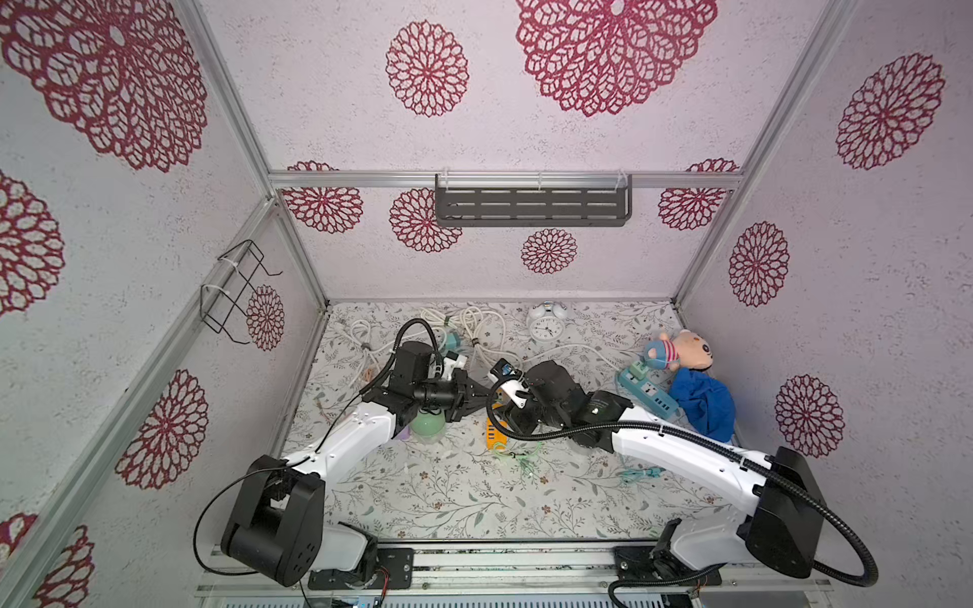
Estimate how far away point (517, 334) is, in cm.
116.1
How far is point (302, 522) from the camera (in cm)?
41.9
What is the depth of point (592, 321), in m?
1.19
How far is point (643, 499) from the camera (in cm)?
84.9
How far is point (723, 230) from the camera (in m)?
1.04
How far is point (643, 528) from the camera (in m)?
0.81
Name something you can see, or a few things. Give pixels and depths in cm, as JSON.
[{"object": "white twin-bell alarm clock", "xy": [547, 320], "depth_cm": 106.9}, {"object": "pig plush toy", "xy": [688, 351], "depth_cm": 101.4}, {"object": "black wire rack", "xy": [225, 306], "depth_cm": 77.6}, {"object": "blue cloth", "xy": [705, 402], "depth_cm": 94.3}]
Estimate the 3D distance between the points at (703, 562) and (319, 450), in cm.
61.6
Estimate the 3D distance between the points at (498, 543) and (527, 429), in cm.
27.3
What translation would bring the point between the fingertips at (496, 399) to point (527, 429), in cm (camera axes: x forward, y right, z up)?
-7.5, 5.6, -4.5
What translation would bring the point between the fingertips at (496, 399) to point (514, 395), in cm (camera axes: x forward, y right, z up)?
-10.1, 2.9, 2.4
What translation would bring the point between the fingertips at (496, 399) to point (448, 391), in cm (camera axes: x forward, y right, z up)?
-5.7, -9.5, 2.4
